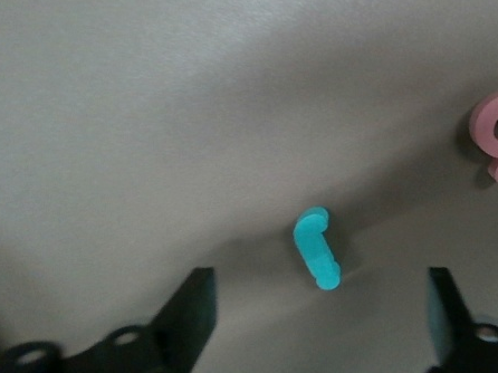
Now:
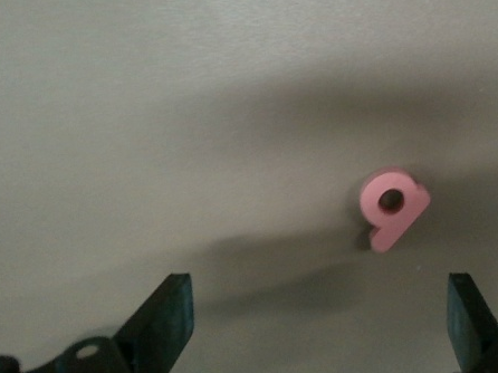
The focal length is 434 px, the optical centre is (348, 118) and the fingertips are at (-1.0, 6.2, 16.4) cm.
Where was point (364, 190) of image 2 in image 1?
[476, 120]
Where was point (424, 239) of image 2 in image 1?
out of view
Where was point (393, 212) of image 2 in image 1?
out of view
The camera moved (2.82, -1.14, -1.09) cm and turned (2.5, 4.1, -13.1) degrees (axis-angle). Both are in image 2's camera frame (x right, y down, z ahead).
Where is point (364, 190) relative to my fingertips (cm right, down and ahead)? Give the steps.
In image 1: (476, 120)
Lens distortion: small
Without the rotation = (476, 120) rotated by (-2.5, -4.1, 13.1) degrees = (438, 164)
Disparity in x = 438 - 364 = 74 px
Pixels from centre = 438 - 348 = 90 px
Depth = (focal length * move right - pixels from centre * move ahead) / disparity = (434 * 2.82 - 90 * (-1.09)) / 74 = (1223.88 - (-98.1)) / 74 = 1321.98 / 74 = 17.9 cm
Right of the camera = (x - centre x) * depth / focal length = (364 - 348) * 17.9 / 434 = 0.7 cm
Down from the camera = (y - centre y) * depth / focal length = (190 - 118) * 17.9 / 434 = 3.0 cm
From the fingertips = (right, down, depth) - fingertips = (0.7, 3.0, 17.9) - (-1.0, 6.2, 16.4) = (1.7, -3.2, 1.5) cm
Would closing now pinch that exact spot? no
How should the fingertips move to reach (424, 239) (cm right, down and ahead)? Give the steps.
In image 1: out of view, so can't triangulate
Depth by eye ≈ 18.8 cm
Right of the camera = (x - centre x) * depth / focal length = (424 - 348) * 18.8 / 434 = 3.3 cm
Down from the camera = (y - centre y) * depth / focal length = (239 - 118) * 18.8 / 434 = 5.2 cm
From the fingertips = (right, down, depth) - fingertips = (3.3, 5.2, 18.8) - (-1.0, 6.2, 16.4) = (4.3, -1.0, 2.4) cm
Would closing now pinch that exact spot? no
